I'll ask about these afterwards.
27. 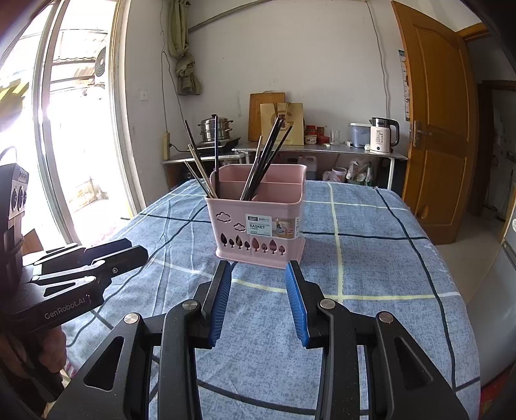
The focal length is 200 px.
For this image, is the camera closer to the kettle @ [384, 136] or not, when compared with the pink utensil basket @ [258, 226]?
No
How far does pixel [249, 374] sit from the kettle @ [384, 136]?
1321 mm
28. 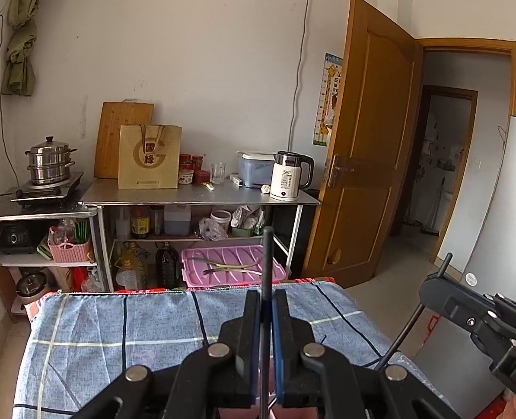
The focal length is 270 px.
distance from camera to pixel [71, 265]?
1025 mm
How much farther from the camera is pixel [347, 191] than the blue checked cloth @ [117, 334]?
1085 mm
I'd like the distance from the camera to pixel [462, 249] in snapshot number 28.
2201 mm
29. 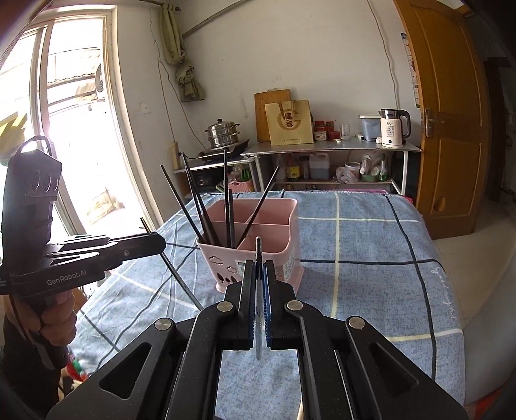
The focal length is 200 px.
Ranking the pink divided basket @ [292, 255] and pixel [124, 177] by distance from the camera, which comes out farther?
Pixel [124, 177]
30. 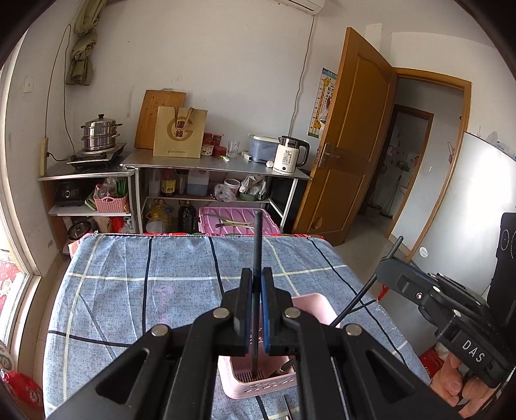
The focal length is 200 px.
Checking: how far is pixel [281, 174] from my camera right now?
1210 mm
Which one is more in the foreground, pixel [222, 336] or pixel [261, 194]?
Pixel [222, 336]
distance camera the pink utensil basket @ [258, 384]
177 mm
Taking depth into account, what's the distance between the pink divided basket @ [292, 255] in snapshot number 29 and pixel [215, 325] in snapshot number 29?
218 mm
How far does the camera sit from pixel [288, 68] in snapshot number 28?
1551 mm
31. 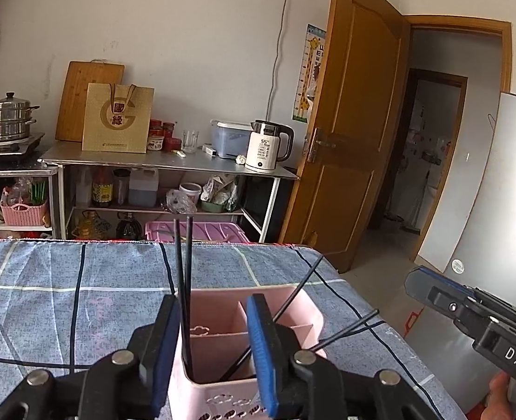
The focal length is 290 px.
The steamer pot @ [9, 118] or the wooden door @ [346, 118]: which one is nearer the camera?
The steamer pot
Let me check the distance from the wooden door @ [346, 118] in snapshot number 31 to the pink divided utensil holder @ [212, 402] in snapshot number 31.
1528 mm
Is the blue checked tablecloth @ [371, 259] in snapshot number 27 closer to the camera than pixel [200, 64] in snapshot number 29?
Yes
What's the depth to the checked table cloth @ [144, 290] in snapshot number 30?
342 mm
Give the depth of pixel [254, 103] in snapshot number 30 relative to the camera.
1336 mm
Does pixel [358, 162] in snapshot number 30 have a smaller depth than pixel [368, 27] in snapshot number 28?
No
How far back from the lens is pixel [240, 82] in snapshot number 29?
1435 mm
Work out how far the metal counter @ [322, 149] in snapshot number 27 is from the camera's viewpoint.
1183 mm
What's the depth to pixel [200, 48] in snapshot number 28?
1331 mm
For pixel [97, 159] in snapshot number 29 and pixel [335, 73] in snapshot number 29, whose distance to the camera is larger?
Pixel [97, 159] in snapshot number 29
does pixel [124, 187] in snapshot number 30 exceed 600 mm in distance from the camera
Yes
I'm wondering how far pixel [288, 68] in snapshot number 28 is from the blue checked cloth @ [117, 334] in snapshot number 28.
1680 mm
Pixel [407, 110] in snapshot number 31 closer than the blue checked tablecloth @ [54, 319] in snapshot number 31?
No
